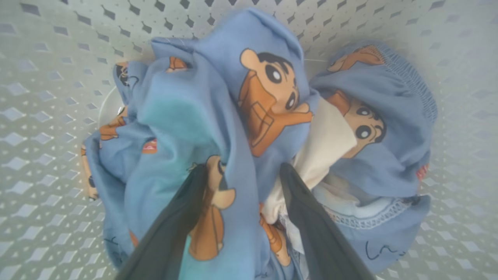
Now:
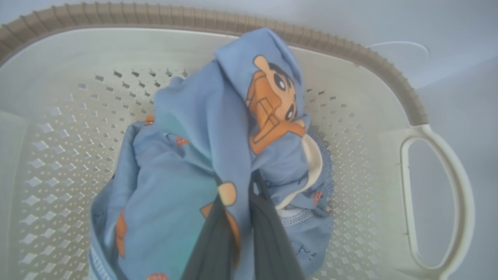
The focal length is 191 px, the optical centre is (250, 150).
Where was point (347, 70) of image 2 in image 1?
out of view
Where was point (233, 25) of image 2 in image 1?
out of view
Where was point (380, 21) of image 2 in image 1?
out of view
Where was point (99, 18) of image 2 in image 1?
out of view
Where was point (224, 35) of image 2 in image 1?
out of view
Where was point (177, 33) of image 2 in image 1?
out of view
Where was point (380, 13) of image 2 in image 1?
out of view
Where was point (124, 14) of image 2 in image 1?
out of view
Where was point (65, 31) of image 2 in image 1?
out of view
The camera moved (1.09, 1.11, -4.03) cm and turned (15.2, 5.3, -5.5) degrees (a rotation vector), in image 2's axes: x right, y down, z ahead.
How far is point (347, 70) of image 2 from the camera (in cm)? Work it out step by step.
Match in image 1: out of view, so can't triangulate
Estimated depth ≈ 15.6 cm
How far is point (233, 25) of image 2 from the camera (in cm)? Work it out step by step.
Match in image 1: out of view, so can't triangulate
Estimated depth ≈ 13.0 cm
